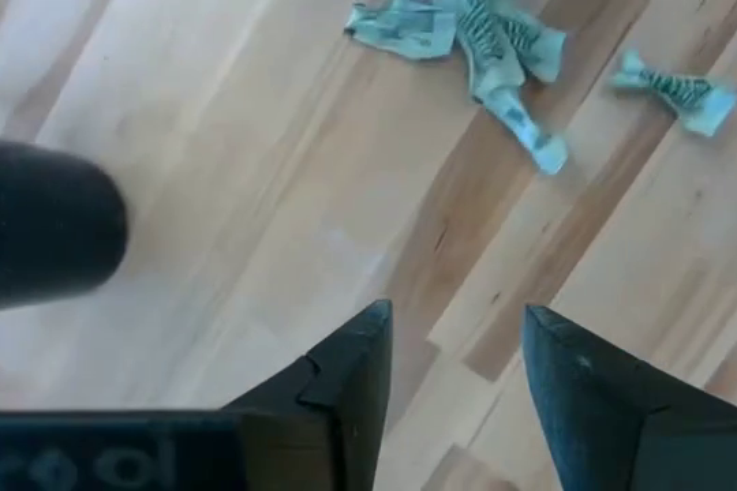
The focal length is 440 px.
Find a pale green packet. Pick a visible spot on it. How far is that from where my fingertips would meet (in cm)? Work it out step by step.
Where the fingertips would meet: pixel (464, 326), depth ≈ 11.0 cm
Pale green packet: pixel (700, 100), depth ≈ 21.5 cm
Forward = object depth - fingertip depth = 21.5 - 11.0 = 10.5 cm
Right of the fingertips ≈ 12.6 cm
Down from the fingertips ≈ -9.2 cm
Total distance = √(forward² + right² + down²) = √(10.5² + 12.6² + (-9.2)²) = 18.8 cm
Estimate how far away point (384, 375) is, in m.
0.095
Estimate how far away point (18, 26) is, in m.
0.268
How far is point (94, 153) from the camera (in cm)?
26.5
